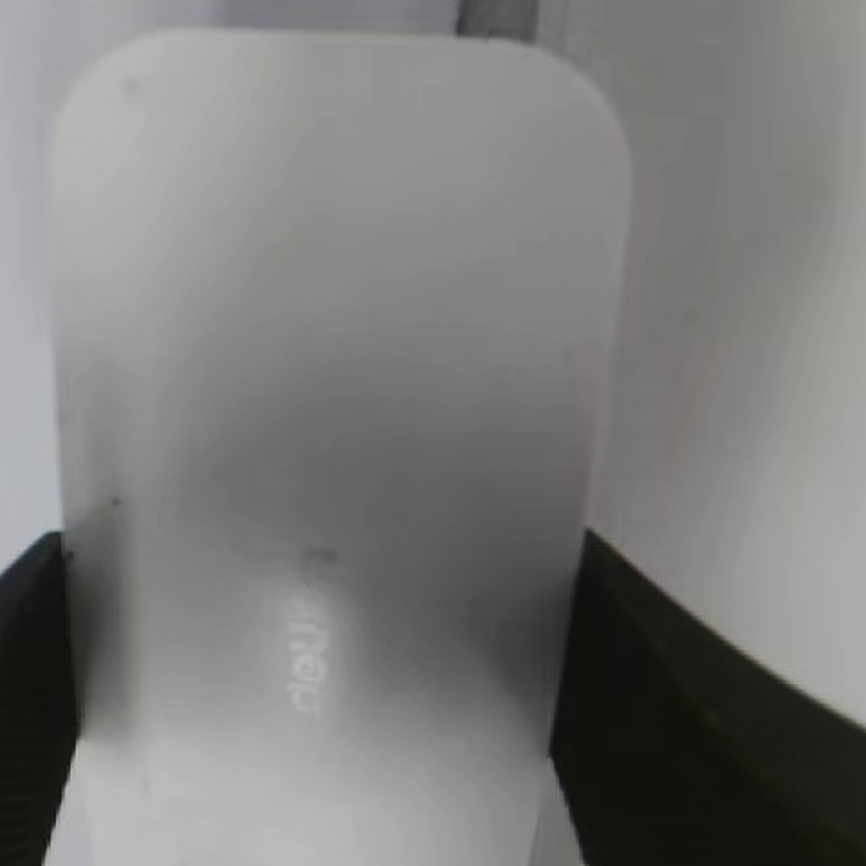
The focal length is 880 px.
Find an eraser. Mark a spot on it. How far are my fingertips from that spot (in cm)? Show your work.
Where the fingertips would meet: pixel (311, 585), depth ≈ 12.1 cm
Eraser: pixel (334, 325), depth ≈ 9.3 cm
Ahead = object depth − fingertip depth = 9.3 − 12.1 = -2.8 cm
Right of the fingertips ≈ 0.3 cm
Down from the fingertips ≈ -3.3 cm
Distance = √(ahead² + right² + down²) = √((-2.8)² + 0.3² + (-3.3)²) = 4.3 cm
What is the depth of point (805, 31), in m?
0.16
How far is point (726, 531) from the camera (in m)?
0.19
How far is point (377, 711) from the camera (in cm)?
10.8
